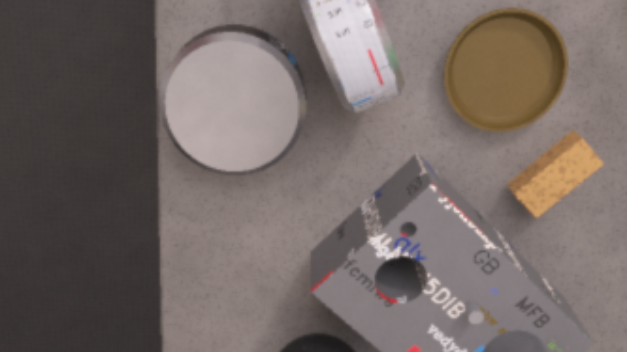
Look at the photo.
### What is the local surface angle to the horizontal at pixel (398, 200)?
approx. 89 degrees

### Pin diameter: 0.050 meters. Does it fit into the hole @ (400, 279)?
no

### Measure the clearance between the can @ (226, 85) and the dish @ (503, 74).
approx. 0.084 meters

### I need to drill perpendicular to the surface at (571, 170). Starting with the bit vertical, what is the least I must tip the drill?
approx. 0 degrees

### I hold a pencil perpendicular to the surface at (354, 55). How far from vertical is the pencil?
approx. 7 degrees

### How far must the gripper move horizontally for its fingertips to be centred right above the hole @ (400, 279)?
approx. 0.160 meters

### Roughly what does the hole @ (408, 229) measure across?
approx. 0.010 meters

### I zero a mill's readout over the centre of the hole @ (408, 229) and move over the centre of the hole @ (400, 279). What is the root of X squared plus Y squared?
approx. 0.034 meters

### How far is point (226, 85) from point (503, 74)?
approx. 0.170 meters

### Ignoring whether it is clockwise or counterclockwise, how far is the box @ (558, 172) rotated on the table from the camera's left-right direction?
approx. 44 degrees

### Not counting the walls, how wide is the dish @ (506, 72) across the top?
approx. 0.070 meters

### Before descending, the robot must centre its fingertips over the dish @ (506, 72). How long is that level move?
approx. 0.117 meters

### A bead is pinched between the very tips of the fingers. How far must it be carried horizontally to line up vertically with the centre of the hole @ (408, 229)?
approx. 0.130 meters

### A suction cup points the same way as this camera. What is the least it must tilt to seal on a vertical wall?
approx. 70 degrees

